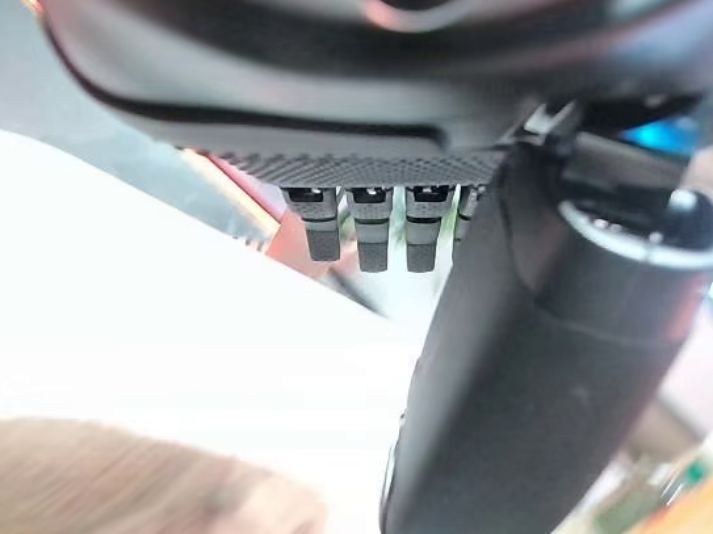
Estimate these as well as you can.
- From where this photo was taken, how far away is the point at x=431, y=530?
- 7.6 cm.
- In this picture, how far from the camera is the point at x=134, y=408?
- 19.4 cm.
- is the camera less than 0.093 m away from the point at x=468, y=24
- Yes.
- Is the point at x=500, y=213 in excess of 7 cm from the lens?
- No.
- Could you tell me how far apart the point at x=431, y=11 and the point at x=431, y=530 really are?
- 8.7 cm.
